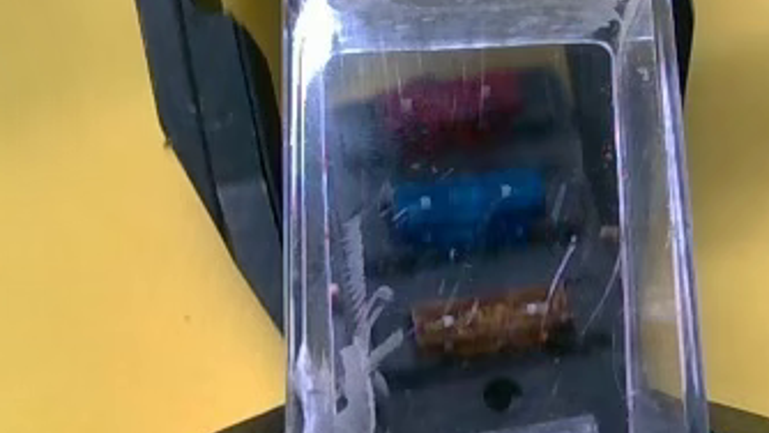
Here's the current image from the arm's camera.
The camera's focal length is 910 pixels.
> Next: overall length of the red fuse @ (519, 318). (in centimeters)
1.7 centimeters
